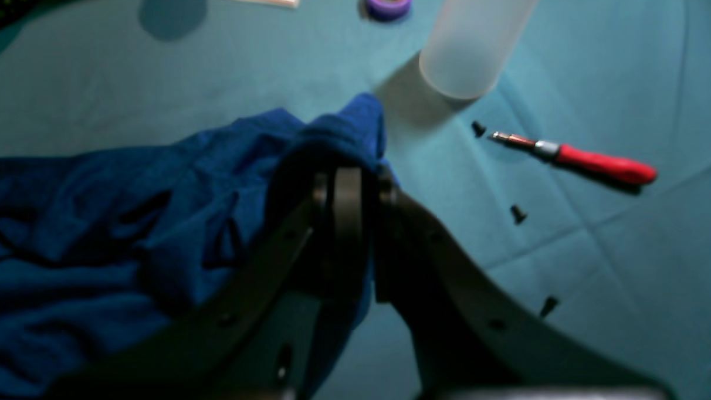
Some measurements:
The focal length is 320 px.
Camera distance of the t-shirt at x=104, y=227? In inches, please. Roughly 9.0 in.
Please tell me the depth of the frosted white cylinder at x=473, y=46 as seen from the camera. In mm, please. Maybe 262 mm.
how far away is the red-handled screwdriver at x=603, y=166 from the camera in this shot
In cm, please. I'd say 28.2 cm.
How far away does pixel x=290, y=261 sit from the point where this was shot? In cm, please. Close to 7.3 cm.
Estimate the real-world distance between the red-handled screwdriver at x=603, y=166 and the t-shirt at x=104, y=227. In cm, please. About 40.5 cm.
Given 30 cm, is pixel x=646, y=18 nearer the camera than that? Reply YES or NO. NO.
